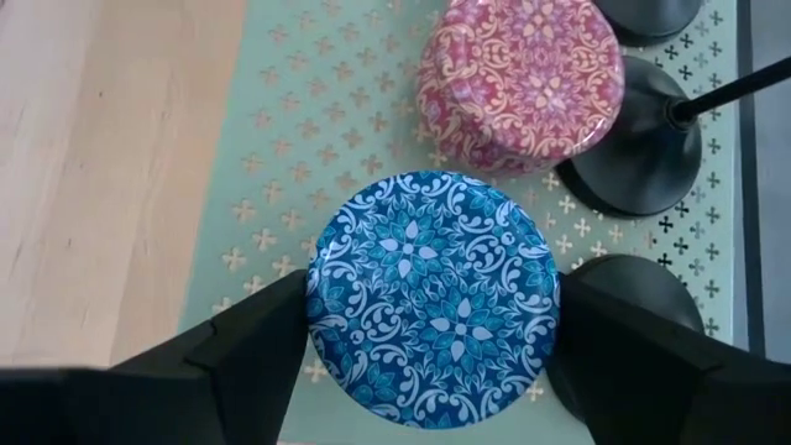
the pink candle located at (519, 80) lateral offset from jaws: Right: 2.6 cm
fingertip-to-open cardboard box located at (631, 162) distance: Not in view
